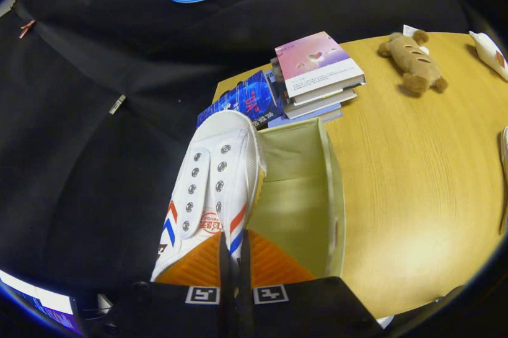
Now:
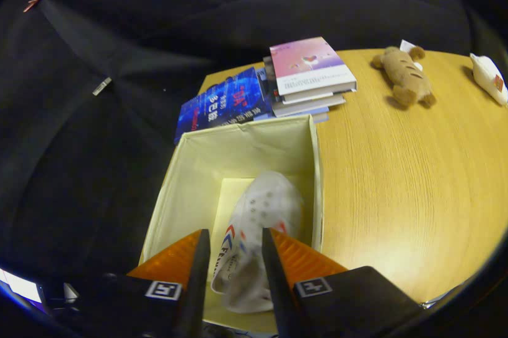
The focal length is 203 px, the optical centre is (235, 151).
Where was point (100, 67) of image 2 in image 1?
[112, 86]
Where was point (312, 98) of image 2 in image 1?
[322, 97]
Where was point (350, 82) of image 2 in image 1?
[358, 76]
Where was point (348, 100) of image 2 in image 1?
[359, 94]
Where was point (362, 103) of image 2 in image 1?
[374, 94]
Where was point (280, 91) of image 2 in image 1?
[290, 93]
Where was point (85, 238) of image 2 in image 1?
[118, 250]
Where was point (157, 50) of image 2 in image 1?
[166, 63]
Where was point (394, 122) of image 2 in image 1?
[408, 111]
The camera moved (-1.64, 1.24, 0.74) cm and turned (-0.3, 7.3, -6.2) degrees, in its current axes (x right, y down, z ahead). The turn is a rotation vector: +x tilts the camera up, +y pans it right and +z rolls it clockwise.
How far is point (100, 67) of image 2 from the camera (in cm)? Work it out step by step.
Same point in image 1: (112, 86)
Lens distortion: too large to triangulate
Depth ≈ 67.0 cm
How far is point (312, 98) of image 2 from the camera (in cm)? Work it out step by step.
Same point in image 1: (322, 97)
Lens distortion: too large to triangulate
Depth ≈ 36.9 cm
